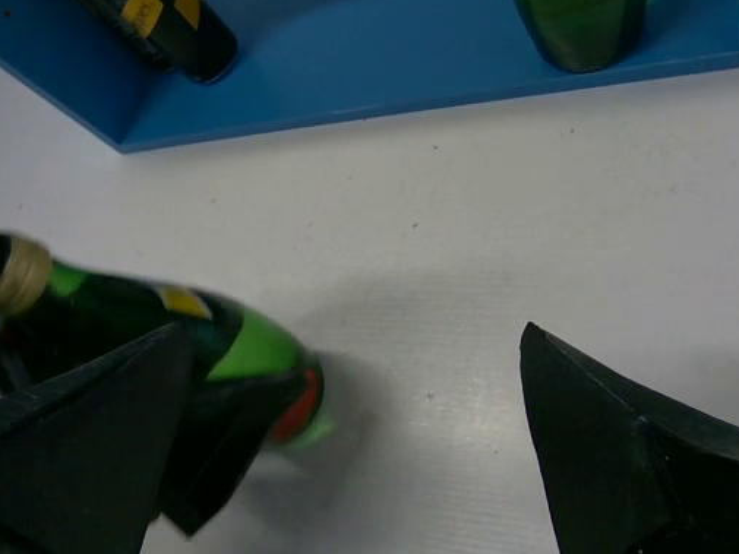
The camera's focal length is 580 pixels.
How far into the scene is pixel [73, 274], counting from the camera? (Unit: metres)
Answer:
It's roughly 0.219 m from the lens.
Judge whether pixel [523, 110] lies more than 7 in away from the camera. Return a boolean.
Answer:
true
